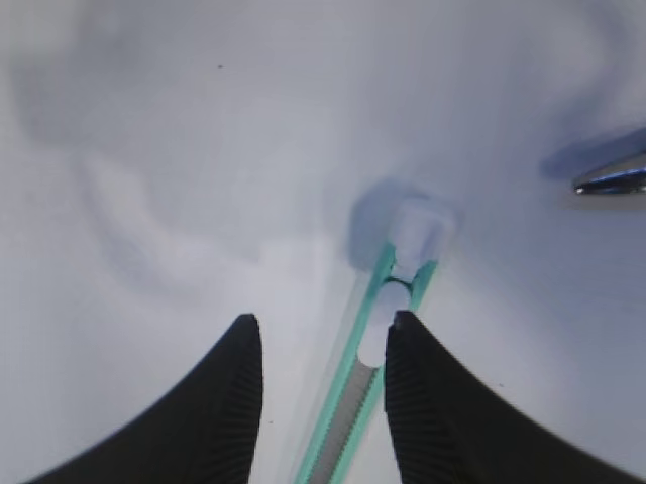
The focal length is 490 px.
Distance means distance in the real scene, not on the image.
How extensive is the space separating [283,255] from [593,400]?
10.2cm

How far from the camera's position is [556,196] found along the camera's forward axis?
0.422 feet

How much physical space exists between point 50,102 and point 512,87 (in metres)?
0.135

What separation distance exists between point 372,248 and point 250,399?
0.196ft

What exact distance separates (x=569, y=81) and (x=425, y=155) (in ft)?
0.124

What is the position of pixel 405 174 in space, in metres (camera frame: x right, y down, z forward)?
(0.022, -0.013, 0.136)

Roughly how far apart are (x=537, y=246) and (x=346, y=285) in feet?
0.182

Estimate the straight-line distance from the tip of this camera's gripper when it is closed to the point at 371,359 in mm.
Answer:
32

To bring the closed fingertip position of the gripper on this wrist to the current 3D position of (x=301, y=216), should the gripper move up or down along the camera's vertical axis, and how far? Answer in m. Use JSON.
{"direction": "up", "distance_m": 0.027}

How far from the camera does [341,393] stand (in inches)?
6.54

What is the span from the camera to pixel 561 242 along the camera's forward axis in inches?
5.23

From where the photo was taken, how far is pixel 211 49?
0.137m

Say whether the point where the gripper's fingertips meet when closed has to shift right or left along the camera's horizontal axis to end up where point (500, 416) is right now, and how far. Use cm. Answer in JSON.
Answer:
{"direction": "right", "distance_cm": 2.7}

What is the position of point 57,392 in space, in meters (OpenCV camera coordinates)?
(-0.109, 0.069, 0.203)

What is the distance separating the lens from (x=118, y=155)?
0.512 feet

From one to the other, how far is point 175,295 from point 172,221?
0.028 meters

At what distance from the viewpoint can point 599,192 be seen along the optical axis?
0.394 feet

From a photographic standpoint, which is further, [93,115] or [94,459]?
[93,115]

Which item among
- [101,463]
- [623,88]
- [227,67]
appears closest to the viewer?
[101,463]

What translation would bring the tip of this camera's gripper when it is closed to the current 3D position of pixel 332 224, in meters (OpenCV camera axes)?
(0.003, -0.025, 0.026)

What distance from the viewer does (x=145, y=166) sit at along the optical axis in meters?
0.155

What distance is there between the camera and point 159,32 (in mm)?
139

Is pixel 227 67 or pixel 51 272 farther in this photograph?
pixel 51 272

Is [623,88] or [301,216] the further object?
[301,216]

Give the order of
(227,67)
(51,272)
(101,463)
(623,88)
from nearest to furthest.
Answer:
(101,463), (623,88), (227,67), (51,272)

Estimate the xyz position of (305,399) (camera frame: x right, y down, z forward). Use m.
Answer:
(-0.007, 0.062, 0.173)

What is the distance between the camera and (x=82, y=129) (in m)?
0.156
